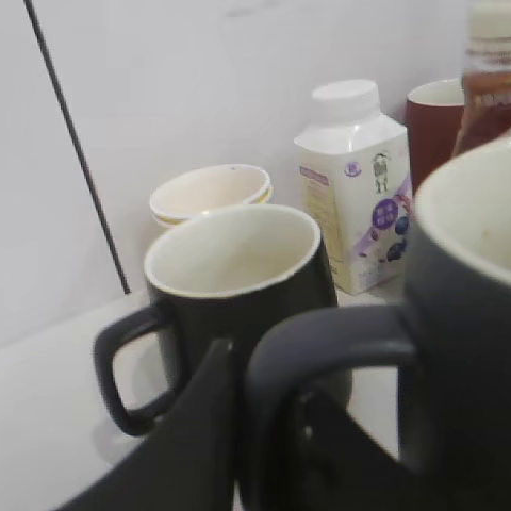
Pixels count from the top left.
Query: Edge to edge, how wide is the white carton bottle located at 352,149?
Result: The white carton bottle located at 352,149 measures 64 mm across.
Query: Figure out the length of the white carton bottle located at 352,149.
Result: Physically, the white carton bottle located at 352,149 is about 127 mm in length.
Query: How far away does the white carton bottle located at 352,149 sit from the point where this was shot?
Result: From the lens, the white carton bottle located at 352,149 is about 298 mm away.
